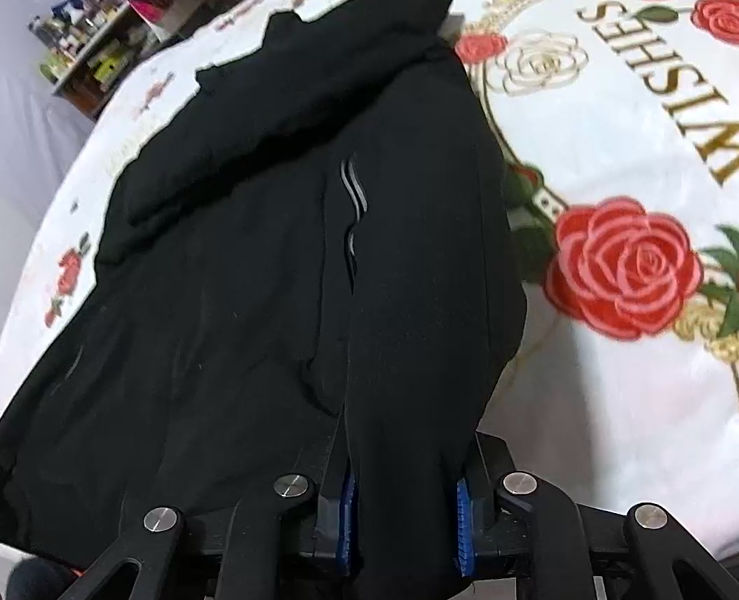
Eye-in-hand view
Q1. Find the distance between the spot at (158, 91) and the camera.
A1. 0.948 m

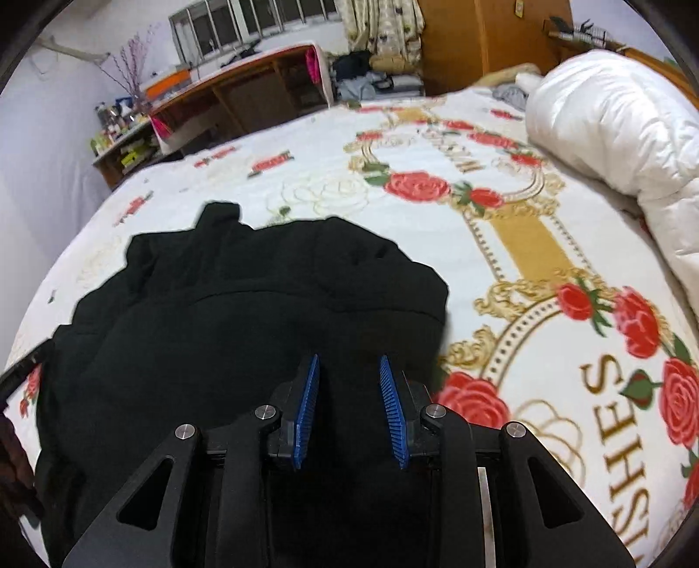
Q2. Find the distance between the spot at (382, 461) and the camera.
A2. 0.105 m

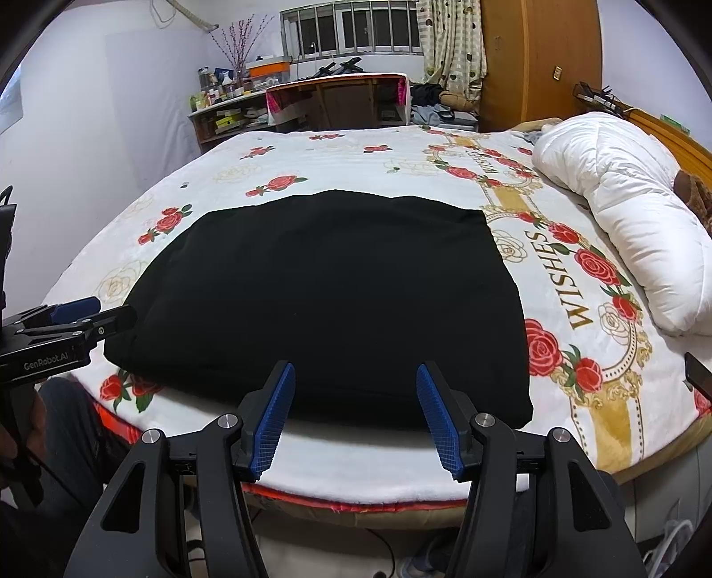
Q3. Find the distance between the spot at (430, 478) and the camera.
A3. 0.200 m

